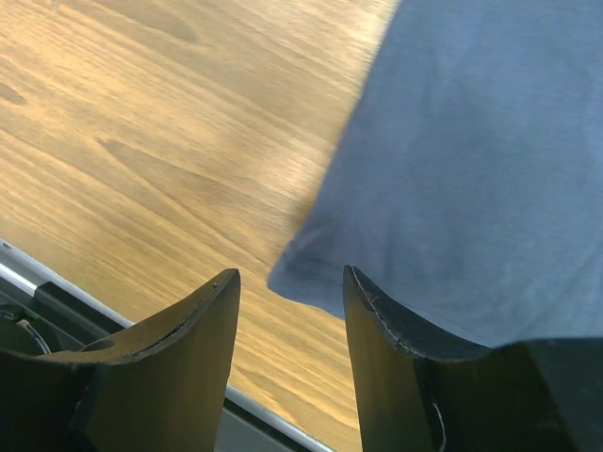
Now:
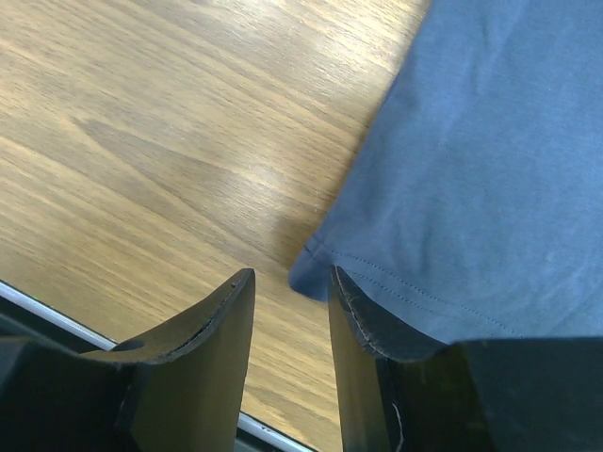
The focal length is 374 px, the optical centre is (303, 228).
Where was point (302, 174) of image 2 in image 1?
[281, 187]
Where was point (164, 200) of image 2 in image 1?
[169, 207]
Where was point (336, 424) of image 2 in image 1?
[323, 411]
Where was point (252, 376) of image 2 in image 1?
[247, 361]
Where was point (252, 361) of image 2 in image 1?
[246, 349]
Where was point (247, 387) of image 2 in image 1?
[242, 372]
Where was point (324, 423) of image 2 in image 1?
[310, 408]
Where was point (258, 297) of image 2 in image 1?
[249, 292]
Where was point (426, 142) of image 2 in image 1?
[388, 159]
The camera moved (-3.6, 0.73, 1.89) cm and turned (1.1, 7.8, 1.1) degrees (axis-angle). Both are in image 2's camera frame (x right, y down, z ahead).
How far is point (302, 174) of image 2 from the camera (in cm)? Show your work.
Match in image 1: (281, 187)
Lens distortion: small
Without the rotation = (281, 187) rotated by (-1.1, -7.8, -1.1) degrees = (229, 195)
Parallax in x = 229 − 302 = -73 px
Pixels from centre = 229 − 303 = -74 px
Depth = (focal length × move right − pixels from centre × move ahead) / parallax = (374 × (-3.6) − (-74) × 1.89) / (-73) = (-1346.4 − (-139.86)) / (-73) = -1206.54 / (-73) = 16.5 cm
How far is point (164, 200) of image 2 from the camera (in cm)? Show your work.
Match in image 1: (169, 207)
Lens distortion: small
Without the rotation = (169, 207) rotated by (-1.1, -7.8, -1.1) degrees = (108, 216)
Parallax in x = 108 − 164 = -56 px
Pixels from centre = 108 − 303 = -195 px
Depth = (focal length × move right − pixels from centre × move ahead) / parallax = (374 × (-3.6) − (-195) × 1.89) / (-56) = (-1346.4 − (-368.55)) / (-56) = -977.85 / (-56) = 17.5 cm
